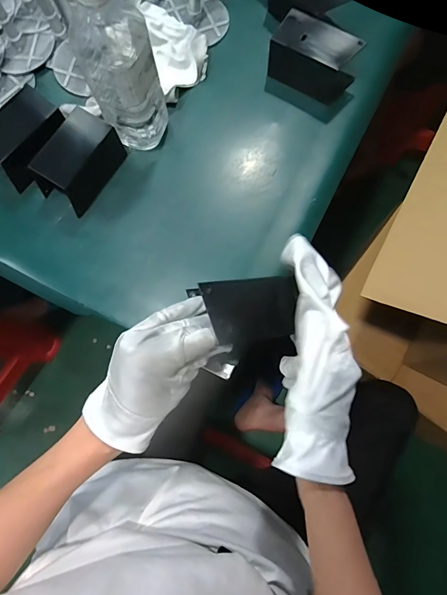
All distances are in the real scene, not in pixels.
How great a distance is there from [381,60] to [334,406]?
45.9 centimetres

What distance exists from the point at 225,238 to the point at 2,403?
3.261ft

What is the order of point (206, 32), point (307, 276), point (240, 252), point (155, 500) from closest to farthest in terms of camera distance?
point (307, 276), point (155, 500), point (240, 252), point (206, 32)

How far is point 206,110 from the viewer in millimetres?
507

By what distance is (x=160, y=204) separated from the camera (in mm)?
481

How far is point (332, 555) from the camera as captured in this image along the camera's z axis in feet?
0.996

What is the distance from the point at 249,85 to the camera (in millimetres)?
515

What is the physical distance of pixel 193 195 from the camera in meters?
0.484

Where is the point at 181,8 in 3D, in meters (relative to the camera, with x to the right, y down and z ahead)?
(-0.060, -0.410, 0.542)

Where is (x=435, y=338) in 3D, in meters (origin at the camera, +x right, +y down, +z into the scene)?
(0.420, 0.081, 0.751)

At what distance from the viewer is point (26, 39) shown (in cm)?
53.1

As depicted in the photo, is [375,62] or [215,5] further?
[215,5]

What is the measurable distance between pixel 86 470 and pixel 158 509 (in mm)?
110

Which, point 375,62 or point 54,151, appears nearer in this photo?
point 54,151

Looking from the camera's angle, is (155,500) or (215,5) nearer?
(155,500)

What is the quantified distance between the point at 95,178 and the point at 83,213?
46 mm

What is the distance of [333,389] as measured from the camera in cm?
29.6

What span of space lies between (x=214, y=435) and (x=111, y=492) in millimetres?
250

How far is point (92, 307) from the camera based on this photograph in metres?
0.469

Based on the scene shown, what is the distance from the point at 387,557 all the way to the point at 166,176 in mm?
1390

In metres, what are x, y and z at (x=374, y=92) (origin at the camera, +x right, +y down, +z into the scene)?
(0.201, -0.273, 0.508)

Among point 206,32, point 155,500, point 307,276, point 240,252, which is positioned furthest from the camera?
point 206,32

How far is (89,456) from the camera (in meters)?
0.344
